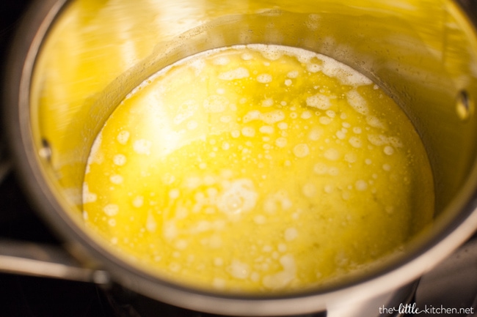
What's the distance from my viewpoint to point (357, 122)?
316mm
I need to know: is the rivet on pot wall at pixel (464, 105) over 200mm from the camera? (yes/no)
yes
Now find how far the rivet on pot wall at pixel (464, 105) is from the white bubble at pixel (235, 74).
112mm
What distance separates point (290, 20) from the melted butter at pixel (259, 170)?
74mm
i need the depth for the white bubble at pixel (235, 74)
330mm
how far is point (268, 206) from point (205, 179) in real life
31mm
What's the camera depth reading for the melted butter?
305mm
